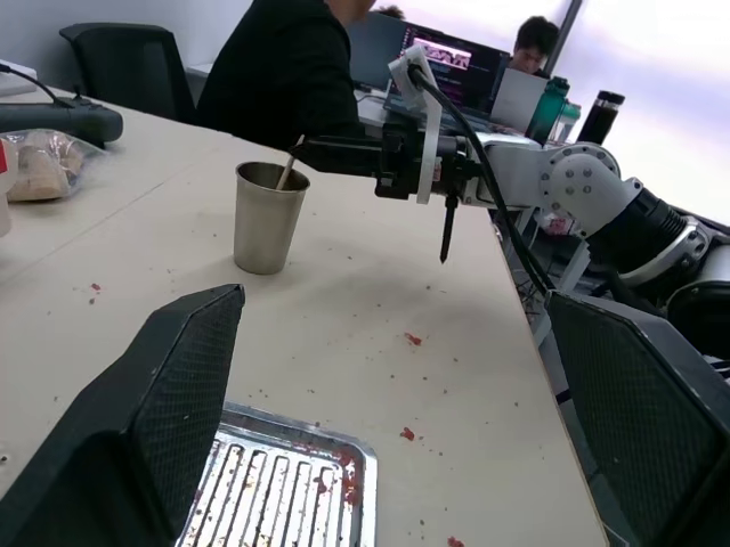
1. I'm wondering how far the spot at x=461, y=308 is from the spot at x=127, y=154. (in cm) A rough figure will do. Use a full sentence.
In the real scene, the spot at x=127, y=154 and the spot at x=461, y=308 are separated by 44 centimeters, point to point.
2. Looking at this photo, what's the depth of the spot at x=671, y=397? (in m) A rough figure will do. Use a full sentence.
The camera sees the spot at x=671, y=397 at a depth of 0.06 meters.
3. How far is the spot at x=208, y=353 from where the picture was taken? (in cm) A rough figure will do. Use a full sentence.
The z-distance from the camera to the spot at x=208, y=353 is 8 centimeters.
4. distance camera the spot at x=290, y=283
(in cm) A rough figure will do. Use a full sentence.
From where the picture was taken, the spot at x=290, y=283 is about 38 centimeters away.
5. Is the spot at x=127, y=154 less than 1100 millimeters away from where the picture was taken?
yes
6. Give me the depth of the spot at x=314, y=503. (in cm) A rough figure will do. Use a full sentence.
The spot at x=314, y=503 lies at roughly 22 centimeters from the camera.
